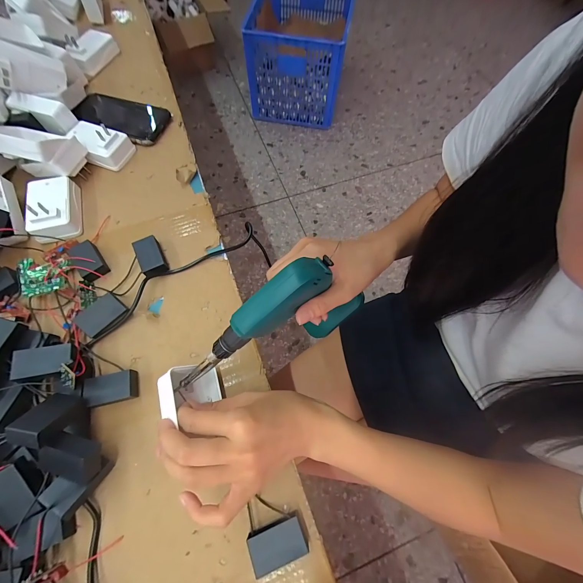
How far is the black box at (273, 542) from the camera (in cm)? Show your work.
Edge pixels: (249, 556), (304, 532)
Actual size ≈ 5.3 cm
Size in the image = sqrt((304 - 249)^2 + (556 - 532)^2) = 60 px
Focal length ≈ 280 px
Distance = focal length * actual size / size in the image = 280 * 5.3 / 60 = 24.7 cm
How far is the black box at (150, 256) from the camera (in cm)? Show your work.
Edge pixels: (142, 238), (157, 275)
Actual size ≈ 5.1 cm
Size in the image = sqrt((157 - 142)^2 + (275 - 238)^2) = 40 px
Distance = focal length * actual size / size in the image = 280 * 5.1 / 40 = 35.7 cm
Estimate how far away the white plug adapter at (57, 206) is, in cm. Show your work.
Edge pixels: (51, 177), (51, 242)
Actual size ≈ 8.7 cm
Size in the image = 242 - 177 = 65 px
Distance = focal length * actual size / size in the image = 280 * 8.7 / 65 = 37.5 cm
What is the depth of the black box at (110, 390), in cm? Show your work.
Edge pixels: (82, 395), (138, 381)
Actual size ≈ 6.2 cm
Size in the image = sqrt((138 - 82)^2 + (395 - 381)^2) = 58 px
Distance = focal length * actual size / size in the image = 280 * 6.2 / 58 = 29.9 cm
